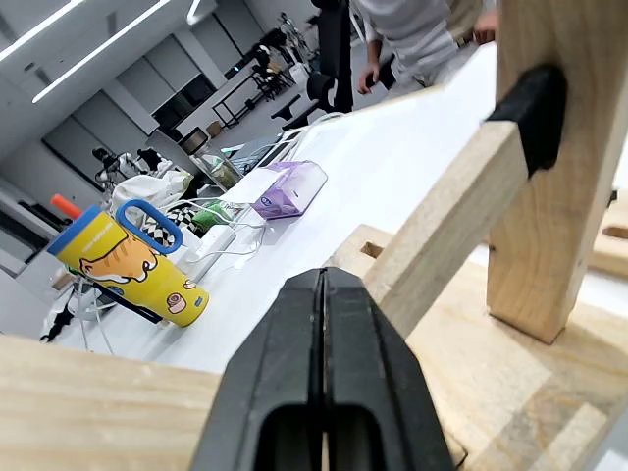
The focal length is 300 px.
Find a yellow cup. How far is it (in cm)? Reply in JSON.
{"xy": [103, 250], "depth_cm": 38.6}
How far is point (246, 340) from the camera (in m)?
0.07
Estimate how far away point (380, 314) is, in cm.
7.0
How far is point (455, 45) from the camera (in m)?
1.03
